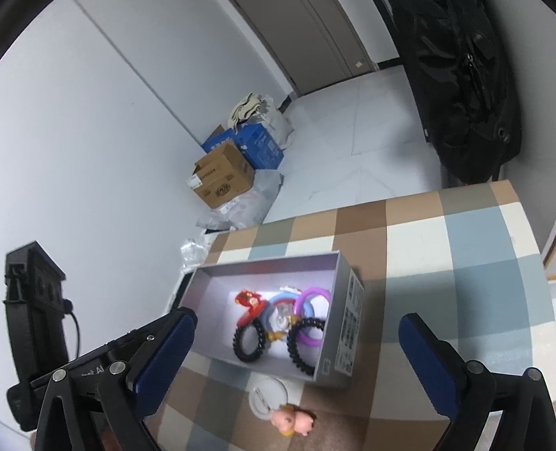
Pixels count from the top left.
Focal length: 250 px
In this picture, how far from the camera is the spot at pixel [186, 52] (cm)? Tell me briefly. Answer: The camera sees the spot at pixel [186, 52] at a depth of 127.7cm.
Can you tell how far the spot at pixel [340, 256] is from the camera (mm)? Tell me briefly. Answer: The z-distance from the camera to the spot at pixel [340, 256] is 175mm.
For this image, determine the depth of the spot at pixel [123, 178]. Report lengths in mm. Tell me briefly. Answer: Relative to the camera, the spot at pixel [123, 178] sits at a depth of 937mm.
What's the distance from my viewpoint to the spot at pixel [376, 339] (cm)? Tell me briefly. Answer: From where the picture was taken, the spot at pixel [376, 339] is about 17.3cm away.
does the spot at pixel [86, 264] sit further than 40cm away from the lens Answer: Yes
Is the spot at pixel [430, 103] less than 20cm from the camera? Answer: No
